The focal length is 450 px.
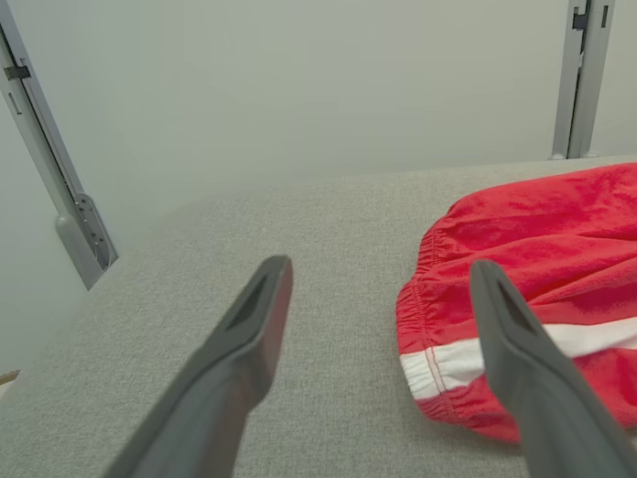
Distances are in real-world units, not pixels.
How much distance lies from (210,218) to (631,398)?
16.13 inches

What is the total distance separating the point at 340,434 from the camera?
23.6 centimetres

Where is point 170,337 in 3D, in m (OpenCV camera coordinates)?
(-0.103, 0.070, 0.327)

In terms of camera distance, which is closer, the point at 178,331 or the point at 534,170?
the point at 178,331

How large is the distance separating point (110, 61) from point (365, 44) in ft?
1.508

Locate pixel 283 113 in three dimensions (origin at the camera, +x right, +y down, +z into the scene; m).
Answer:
(-0.064, -0.238, 0.862)

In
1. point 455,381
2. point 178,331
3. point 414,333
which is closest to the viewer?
point 455,381

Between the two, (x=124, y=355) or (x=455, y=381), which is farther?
(x=124, y=355)

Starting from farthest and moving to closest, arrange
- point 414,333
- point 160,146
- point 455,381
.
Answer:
1. point 160,146
2. point 414,333
3. point 455,381

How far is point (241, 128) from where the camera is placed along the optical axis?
2.903ft

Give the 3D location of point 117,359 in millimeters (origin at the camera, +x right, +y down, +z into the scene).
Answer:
(-137, 83, 321)

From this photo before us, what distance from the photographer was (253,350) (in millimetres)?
82

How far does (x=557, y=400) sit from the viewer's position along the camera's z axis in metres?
0.068

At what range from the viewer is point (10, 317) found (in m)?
0.725

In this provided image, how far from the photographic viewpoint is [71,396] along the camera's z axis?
301 millimetres

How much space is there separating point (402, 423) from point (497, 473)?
53 mm

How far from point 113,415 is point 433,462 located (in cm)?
18.9

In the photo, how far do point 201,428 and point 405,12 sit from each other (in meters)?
0.820

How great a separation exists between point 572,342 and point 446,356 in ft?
0.225

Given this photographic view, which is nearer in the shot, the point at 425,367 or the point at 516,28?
the point at 425,367

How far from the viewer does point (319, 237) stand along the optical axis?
15.99 inches

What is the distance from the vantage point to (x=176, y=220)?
52.0 cm

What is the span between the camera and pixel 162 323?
34.3cm
